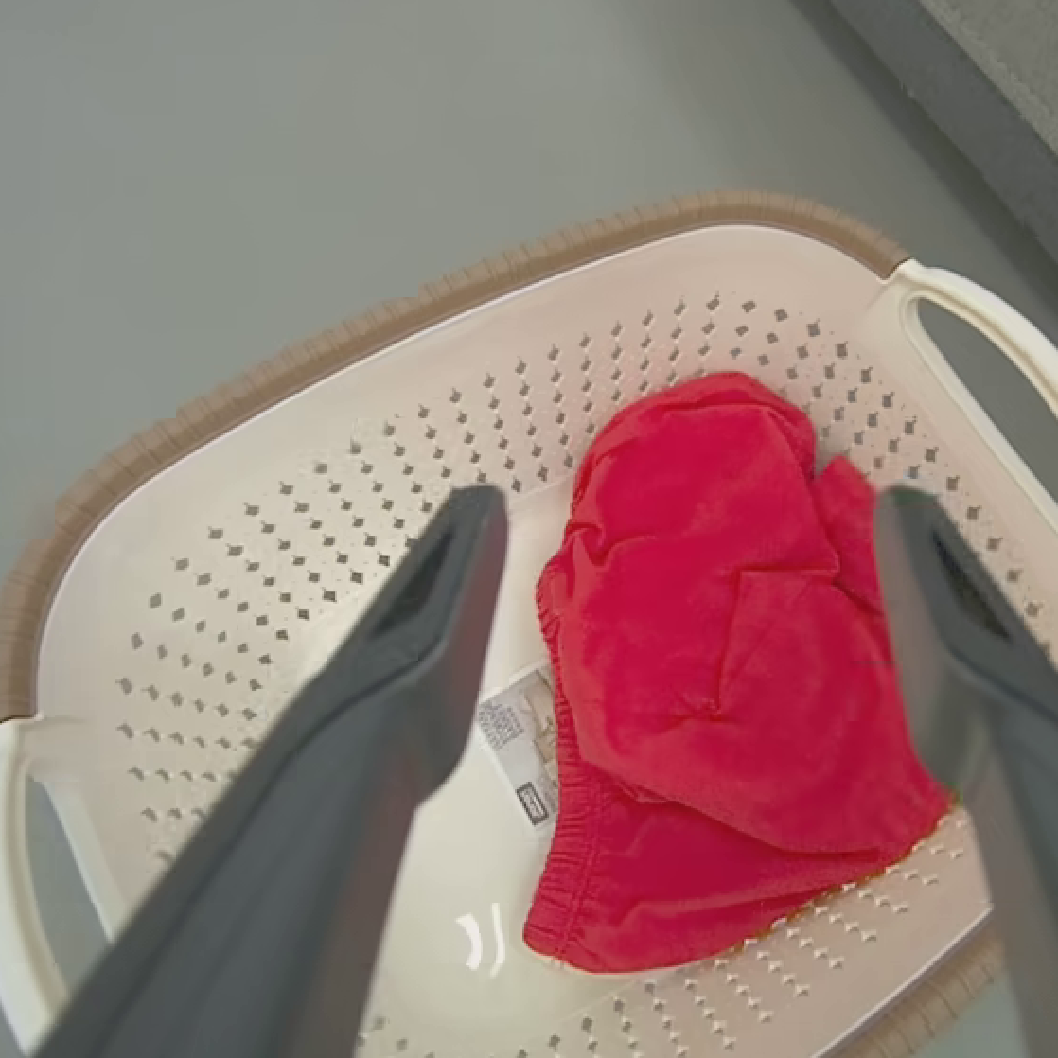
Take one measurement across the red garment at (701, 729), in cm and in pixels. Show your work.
Actual size ~ 17.8 cm
Edges: (623, 411), (752, 933)
Size in the image = sqrt((752 - 623)**2 + (933 - 411)**2) = 538 px
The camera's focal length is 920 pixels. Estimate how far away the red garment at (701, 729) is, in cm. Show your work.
Depth = focal length * actual size / size in the image = 920 * 17.8 / 538 = 30.4 cm
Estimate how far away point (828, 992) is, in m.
0.236
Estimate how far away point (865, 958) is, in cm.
24.0
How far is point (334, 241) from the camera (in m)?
0.419
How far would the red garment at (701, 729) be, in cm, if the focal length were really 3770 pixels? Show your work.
Depth = focal length * actual size / size in the image = 3770 * 17.8 / 538 = 124.7 cm
